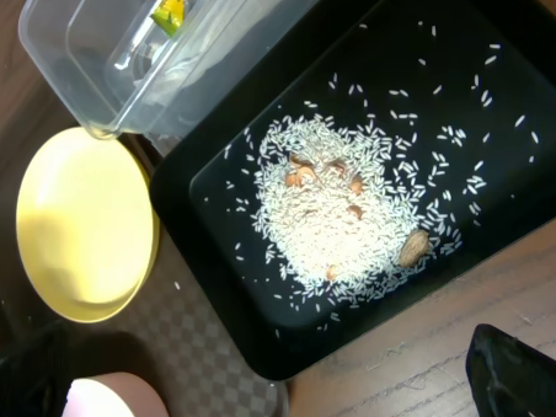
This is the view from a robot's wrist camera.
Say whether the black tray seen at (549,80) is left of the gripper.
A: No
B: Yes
A
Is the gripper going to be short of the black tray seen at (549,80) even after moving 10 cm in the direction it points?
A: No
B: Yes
B
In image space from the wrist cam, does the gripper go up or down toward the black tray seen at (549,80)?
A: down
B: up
B
